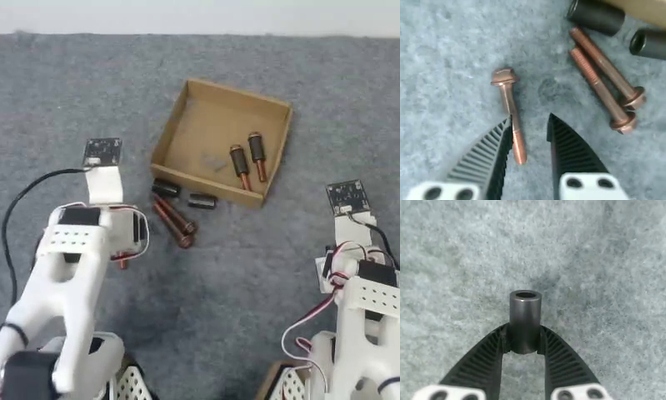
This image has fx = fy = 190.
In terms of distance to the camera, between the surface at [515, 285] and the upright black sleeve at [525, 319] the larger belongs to the surface at [515, 285].
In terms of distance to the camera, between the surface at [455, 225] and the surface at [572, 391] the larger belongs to the surface at [455, 225].
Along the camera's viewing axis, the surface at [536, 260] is 13 centimetres out.
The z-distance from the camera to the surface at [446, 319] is 13 centimetres.
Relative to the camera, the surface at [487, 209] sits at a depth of 13 centimetres.
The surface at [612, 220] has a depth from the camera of 14 centimetres.
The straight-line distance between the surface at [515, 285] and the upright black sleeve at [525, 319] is 3 centimetres.
